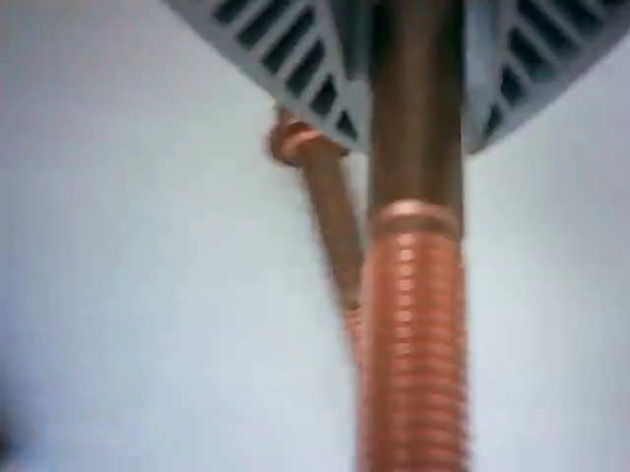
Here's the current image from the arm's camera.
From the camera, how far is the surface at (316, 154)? Around 0.202 m.
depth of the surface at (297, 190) Estimated at 0.225 m.
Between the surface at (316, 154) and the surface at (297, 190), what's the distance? Estimated: 0.028 m.
